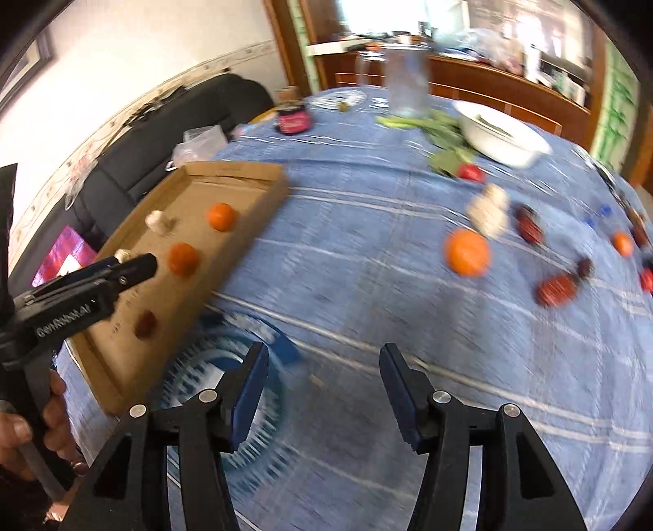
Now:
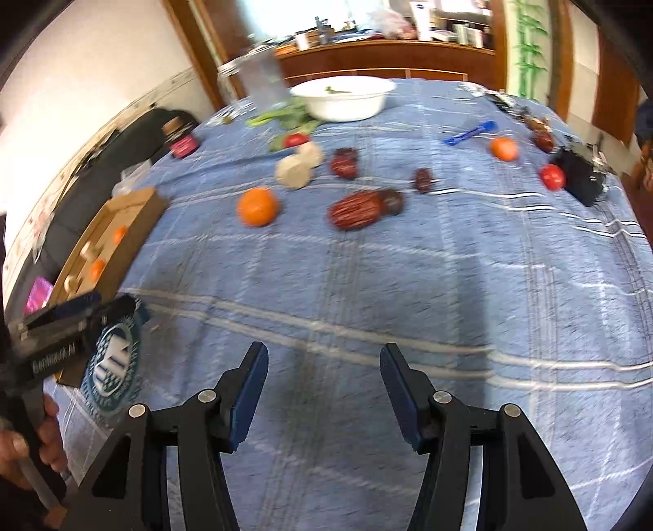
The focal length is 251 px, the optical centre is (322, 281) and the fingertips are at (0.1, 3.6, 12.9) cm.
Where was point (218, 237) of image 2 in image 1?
[406, 270]
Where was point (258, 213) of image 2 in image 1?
[477, 265]
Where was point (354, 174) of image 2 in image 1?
[538, 240]
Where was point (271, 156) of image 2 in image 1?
[437, 178]
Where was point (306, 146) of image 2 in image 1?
[494, 188]
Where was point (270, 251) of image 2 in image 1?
[482, 313]
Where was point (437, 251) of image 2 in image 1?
[593, 341]
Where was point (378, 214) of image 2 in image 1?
[566, 296]
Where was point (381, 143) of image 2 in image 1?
[553, 213]
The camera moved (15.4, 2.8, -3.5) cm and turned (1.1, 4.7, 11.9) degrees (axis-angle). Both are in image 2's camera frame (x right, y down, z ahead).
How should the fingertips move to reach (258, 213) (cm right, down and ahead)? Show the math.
In image 1: (477, 265)
Lens distortion: too large to triangulate
Depth by eye ~ 20.9 cm
Right of the camera ~ -5.6 cm
Down from the camera ~ -6.0 cm
Offset = (right, down, depth) - fingertips = (-5.6, -6.0, 20.9) - (0.1, 3.6, 12.9) = (-5.7, -9.6, 8.0) cm
If I closed now, would that point be between the fingertips? no
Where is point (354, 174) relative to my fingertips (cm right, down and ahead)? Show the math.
In image 1: (538, 240)
Lens distortion: too large to triangulate
Depth by eye ~ 22.8 cm
Right of the camera ~ 3.1 cm
Down from the camera ~ -10.5 cm
Offset = (right, down, depth) - fingertips = (3.1, -10.5, 22.8) - (0.1, 3.6, 12.9) = (3.0, -14.1, 9.9) cm
If I closed now, would that point be between the fingertips? no
